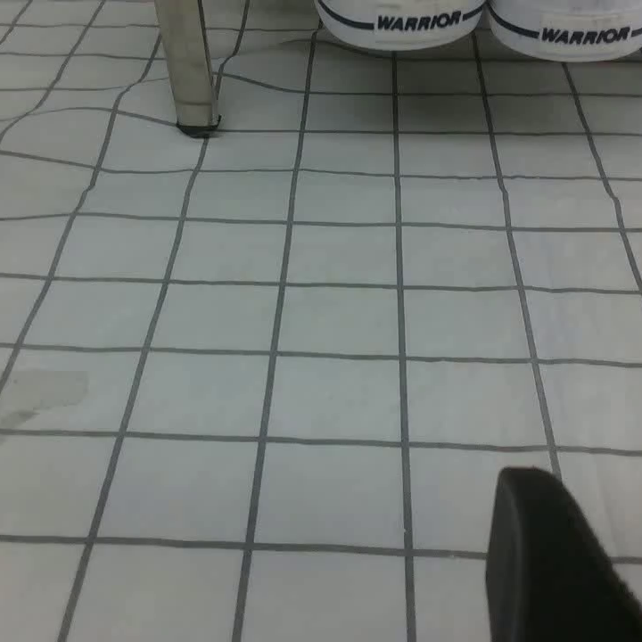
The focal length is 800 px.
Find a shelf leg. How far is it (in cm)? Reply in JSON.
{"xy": [190, 72], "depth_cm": 38.8}
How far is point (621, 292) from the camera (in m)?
0.32
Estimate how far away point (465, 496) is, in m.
0.26
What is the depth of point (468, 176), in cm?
37.8
